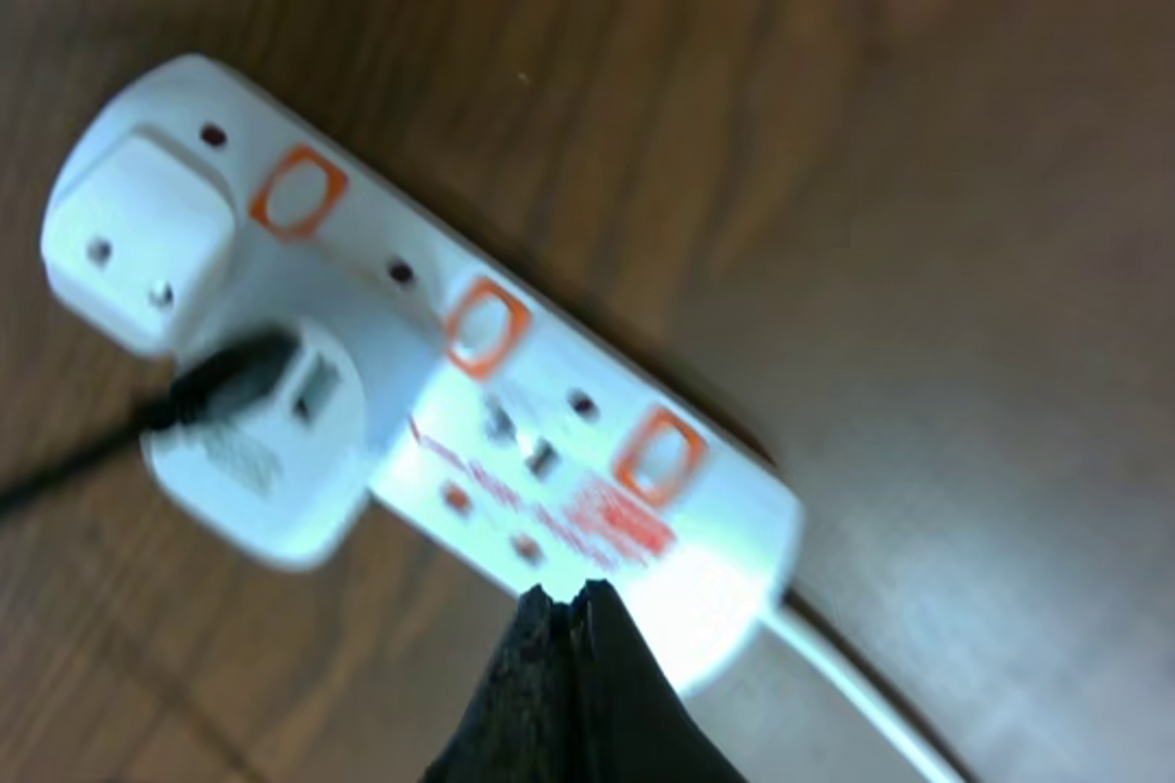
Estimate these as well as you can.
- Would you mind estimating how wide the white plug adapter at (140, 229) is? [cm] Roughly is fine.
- 4 cm
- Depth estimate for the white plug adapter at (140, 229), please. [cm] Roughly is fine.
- 17 cm
